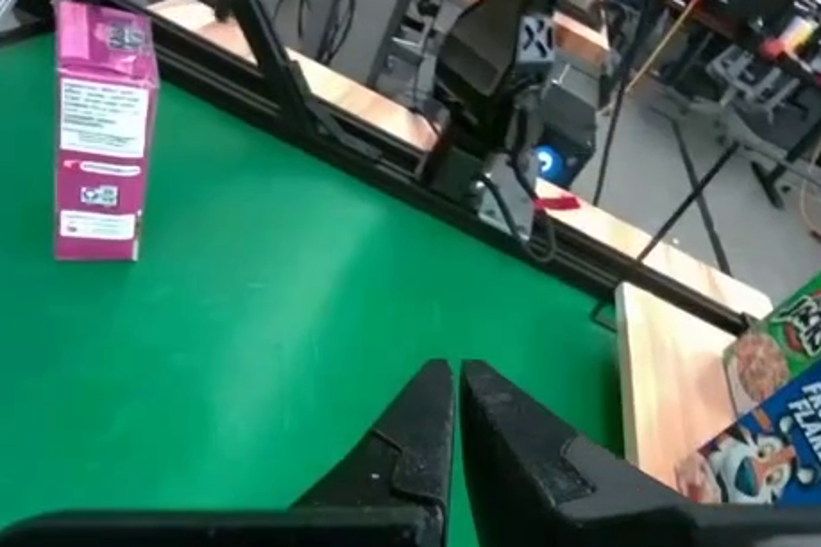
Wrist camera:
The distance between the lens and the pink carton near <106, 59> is 269 mm.
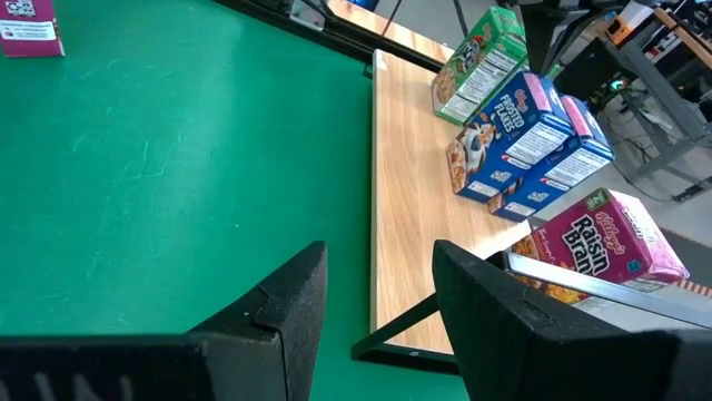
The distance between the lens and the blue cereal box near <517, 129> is 320 mm.
